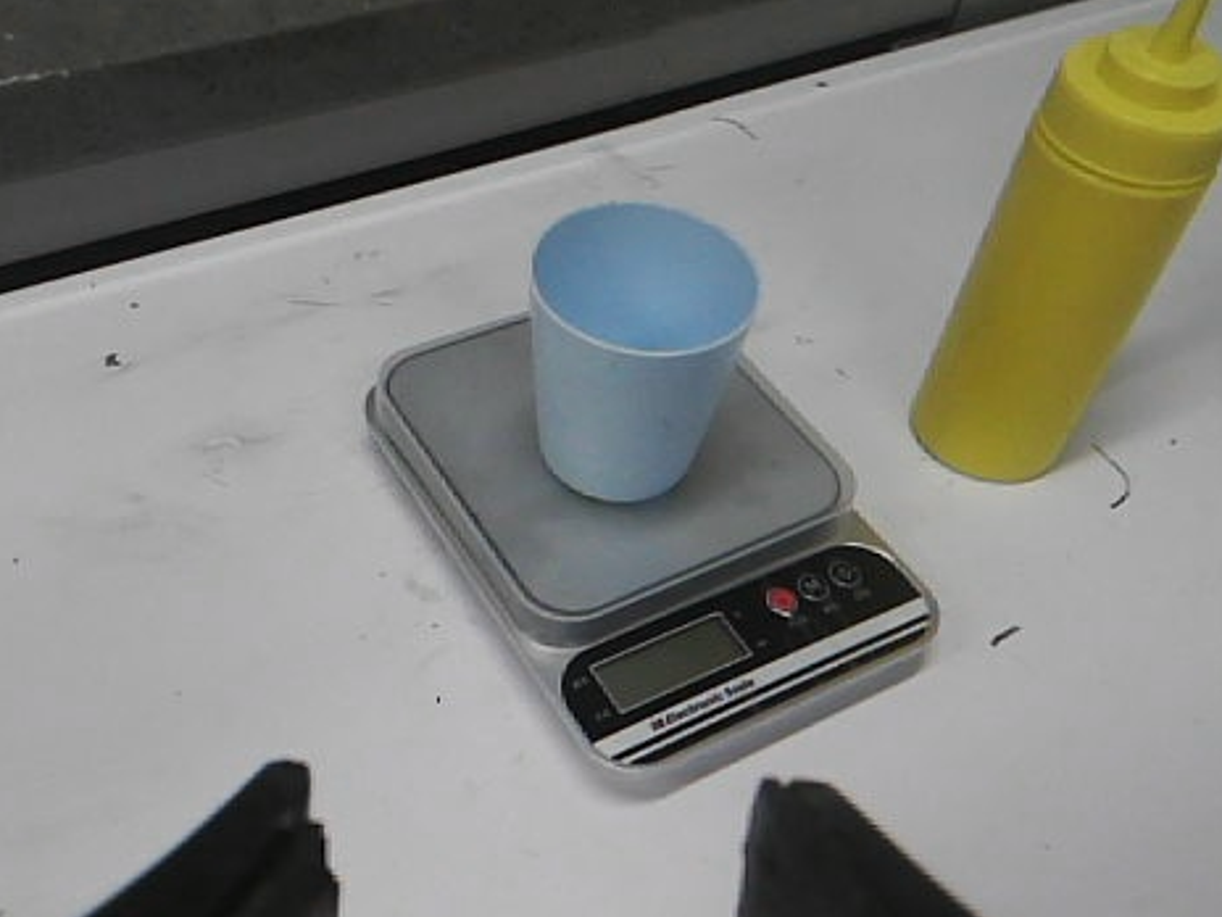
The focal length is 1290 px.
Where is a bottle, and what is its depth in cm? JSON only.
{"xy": [1136, 119], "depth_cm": 41.5}
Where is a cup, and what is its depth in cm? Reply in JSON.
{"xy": [646, 293], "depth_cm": 45.4}
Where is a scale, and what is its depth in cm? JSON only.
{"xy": [715, 615], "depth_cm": 45.2}
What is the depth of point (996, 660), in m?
0.478
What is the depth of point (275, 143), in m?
0.587
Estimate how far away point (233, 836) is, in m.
0.099
